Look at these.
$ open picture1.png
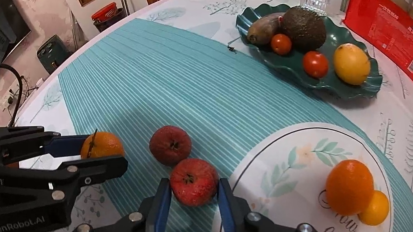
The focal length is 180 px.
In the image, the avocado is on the right.
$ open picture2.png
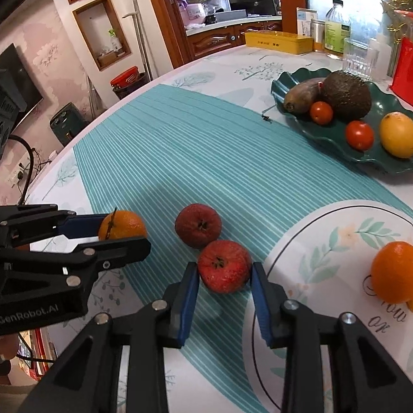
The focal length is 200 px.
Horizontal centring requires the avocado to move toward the left.
